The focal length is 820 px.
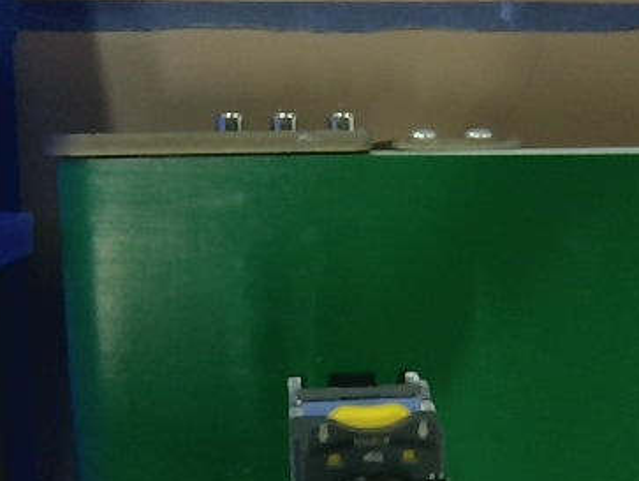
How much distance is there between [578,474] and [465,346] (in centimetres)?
4.8

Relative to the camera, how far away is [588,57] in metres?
0.28

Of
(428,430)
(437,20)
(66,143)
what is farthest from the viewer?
(437,20)

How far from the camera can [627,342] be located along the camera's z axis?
0.22 meters

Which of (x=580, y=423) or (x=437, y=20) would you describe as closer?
(x=580, y=423)

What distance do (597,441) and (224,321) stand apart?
0.11 metres

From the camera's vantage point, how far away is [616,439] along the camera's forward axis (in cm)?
22.0

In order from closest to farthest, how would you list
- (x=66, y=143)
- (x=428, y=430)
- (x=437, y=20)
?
(x=428, y=430), (x=66, y=143), (x=437, y=20)

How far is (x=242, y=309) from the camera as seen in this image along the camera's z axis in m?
0.21

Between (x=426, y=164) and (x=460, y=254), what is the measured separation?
0.03 m

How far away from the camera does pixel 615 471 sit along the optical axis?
0.723ft

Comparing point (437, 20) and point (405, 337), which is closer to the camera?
point (405, 337)

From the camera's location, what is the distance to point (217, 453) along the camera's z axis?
21.0 cm

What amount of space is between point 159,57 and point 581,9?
0.14 meters

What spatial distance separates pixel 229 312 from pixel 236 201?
0.03 meters

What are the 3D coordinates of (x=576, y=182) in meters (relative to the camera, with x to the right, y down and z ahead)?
(0.066, -0.015, 0.211)

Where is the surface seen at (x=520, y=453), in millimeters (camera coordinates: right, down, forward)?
(54, 57, 218)

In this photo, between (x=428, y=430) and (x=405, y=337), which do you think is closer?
(x=428, y=430)

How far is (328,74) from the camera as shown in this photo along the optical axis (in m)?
0.27

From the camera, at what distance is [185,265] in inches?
8.06

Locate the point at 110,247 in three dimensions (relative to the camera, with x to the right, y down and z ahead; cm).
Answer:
(-5.2, 0.2, 20.3)

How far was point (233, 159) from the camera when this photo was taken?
0.667 feet

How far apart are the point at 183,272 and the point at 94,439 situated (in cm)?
4.9
